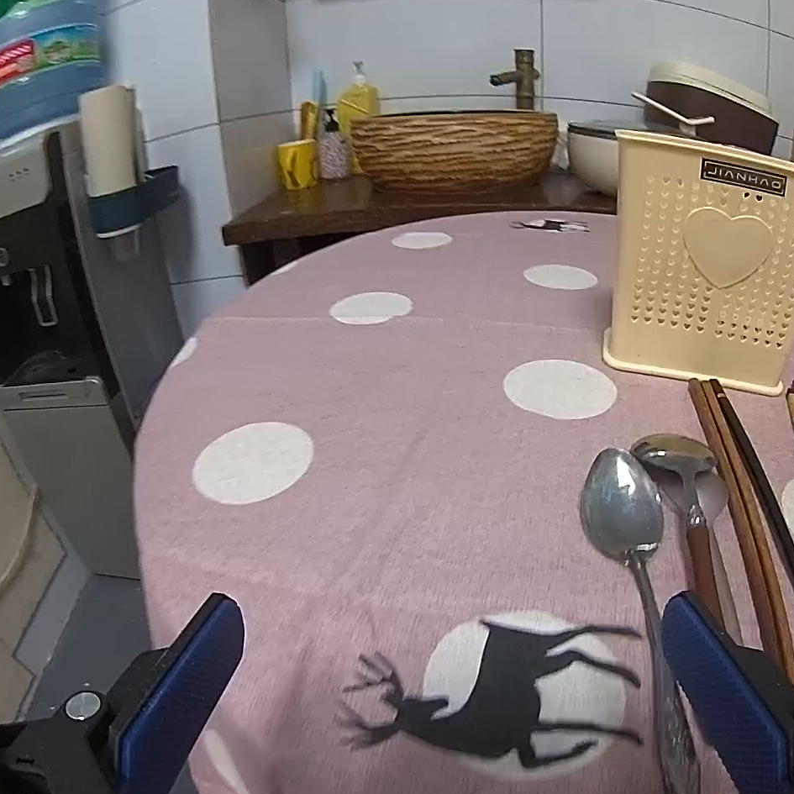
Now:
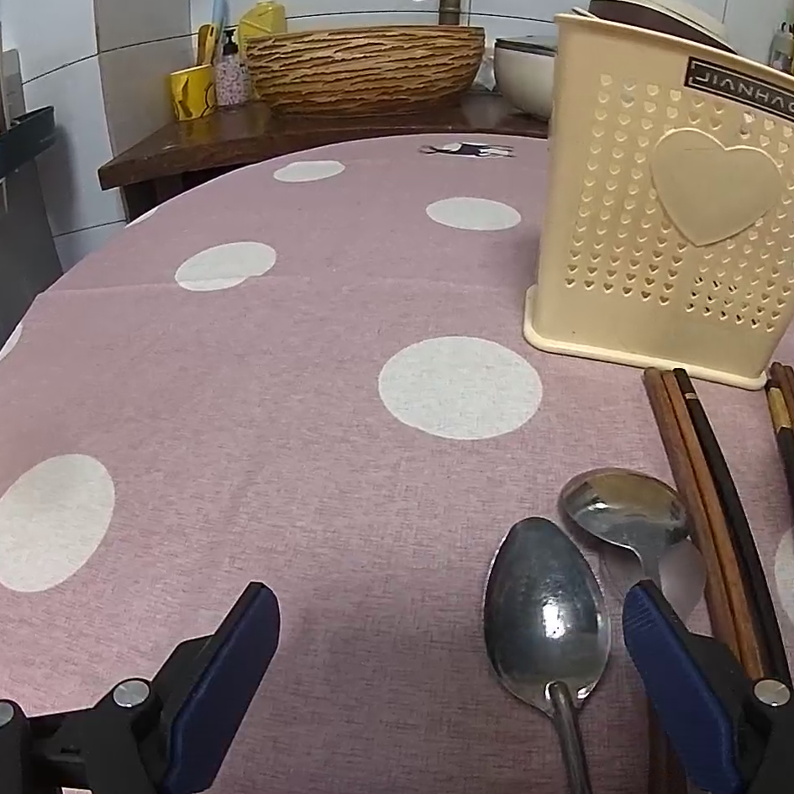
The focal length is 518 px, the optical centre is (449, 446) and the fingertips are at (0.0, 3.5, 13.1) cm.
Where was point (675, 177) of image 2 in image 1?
[700, 242]
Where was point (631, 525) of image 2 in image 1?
[675, 458]
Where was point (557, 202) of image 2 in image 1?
[623, 264]
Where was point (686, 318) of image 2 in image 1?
[717, 341]
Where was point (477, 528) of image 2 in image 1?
[576, 465]
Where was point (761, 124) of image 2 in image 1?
[754, 199]
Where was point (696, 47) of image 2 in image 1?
[707, 150]
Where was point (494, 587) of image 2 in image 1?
[587, 491]
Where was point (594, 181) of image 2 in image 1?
[647, 247]
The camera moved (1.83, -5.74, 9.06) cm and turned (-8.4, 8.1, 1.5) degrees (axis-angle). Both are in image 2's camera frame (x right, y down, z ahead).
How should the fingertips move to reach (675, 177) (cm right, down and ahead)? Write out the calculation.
In image 1: (700, 242)
Lens distortion: too large to triangulate
Depth ≈ 16.8 cm
Right of the camera ≈ 8.8 cm
Down from the camera ≈ -10.5 cm
From the fingertips = (right, down, depth) - fingertips = (8.8, -10.5, 16.8) - (0.0, 3.5, 13.1) = (8.8, -14.0, 3.7) cm
Would the fingertips close on that exact spot? no
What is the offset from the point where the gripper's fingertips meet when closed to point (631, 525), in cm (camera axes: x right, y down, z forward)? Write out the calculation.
In image 1: (675, 458)
Lens distortion: small
Without the rotation = (675, 458) rotated by (8.4, -8.1, -1.5) degrees = (593, 378)
Shift in y = 378 - 525 = -147 px
Pixels from centre = 378 - 446 = -68 px
Depth = (focal length × move down - pixels from centre × move ahead) / shift = (518 × (-5.74) - (-68) × 9.06) / (-147) = (-2973.32 - (-616.08)) / (-147) = -2357.24 / (-147) = 16.0 cm
Right of the camera ≈ 5.9 cm
Down from the camera ≈ 2.6 cm
From the fingertips = (right, down, depth) - fingertips = (5.9, 2.6, 16.0) - (0.0, 3.5, 13.1) = (5.9, -0.9, 2.9) cm
Would the fingertips close on that exact spot? no
